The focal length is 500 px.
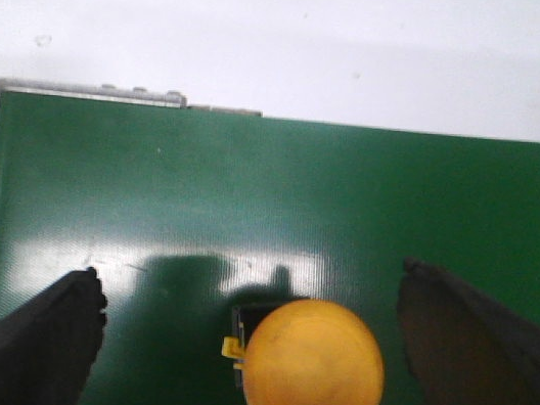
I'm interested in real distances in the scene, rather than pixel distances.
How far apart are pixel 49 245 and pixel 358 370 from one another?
130mm

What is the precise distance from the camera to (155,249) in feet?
0.671

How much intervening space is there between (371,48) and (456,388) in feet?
0.799

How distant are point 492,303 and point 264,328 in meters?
0.069

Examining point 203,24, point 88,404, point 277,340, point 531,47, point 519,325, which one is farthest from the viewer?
point 531,47

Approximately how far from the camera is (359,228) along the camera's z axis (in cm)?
21.7

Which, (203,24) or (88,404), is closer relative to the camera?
(88,404)

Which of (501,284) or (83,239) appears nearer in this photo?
(83,239)

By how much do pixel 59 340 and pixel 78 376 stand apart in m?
0.012

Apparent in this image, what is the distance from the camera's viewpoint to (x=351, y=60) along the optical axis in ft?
0.979

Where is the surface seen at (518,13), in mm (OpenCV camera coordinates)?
(153, -117, 316)

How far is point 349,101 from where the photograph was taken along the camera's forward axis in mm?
295

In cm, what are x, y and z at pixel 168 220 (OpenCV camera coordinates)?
(-4.2, 0.7, 20.6)

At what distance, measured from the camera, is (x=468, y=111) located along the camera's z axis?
0.303m

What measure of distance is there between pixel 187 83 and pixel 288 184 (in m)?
0.107

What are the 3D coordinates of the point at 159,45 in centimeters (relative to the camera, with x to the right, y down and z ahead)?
(-6.4, -9.0, 28.4)

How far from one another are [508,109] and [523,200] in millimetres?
101

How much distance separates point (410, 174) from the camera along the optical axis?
22.2cm

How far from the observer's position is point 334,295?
212mm

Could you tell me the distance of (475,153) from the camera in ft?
0.745

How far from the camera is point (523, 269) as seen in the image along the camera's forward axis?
224 mm

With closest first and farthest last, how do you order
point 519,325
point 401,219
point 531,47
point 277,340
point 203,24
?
point 519,325, point 277,340, point 401,219, point 203,24, point 531,47

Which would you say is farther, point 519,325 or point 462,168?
point 462,168
